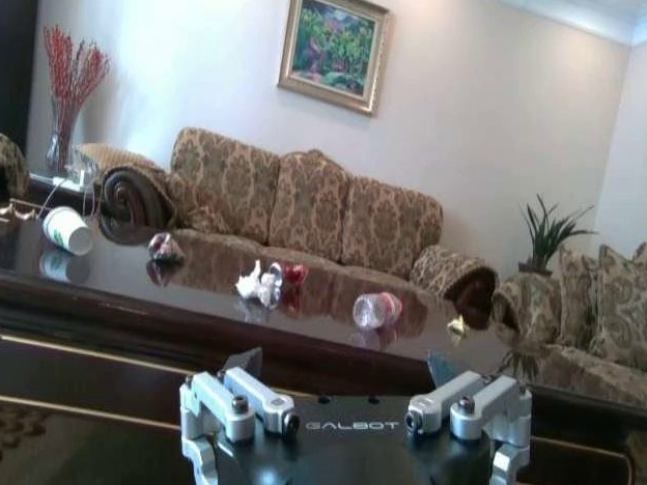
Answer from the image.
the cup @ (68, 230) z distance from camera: 2.5 ft
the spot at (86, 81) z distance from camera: 8.0 ft
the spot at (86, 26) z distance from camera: 8.3 ft
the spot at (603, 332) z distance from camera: 5.0 ft
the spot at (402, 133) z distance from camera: 9.3 ft
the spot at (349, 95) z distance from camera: 9.0 ft
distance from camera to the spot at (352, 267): 7.4 ft
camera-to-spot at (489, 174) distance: 9.6 ft
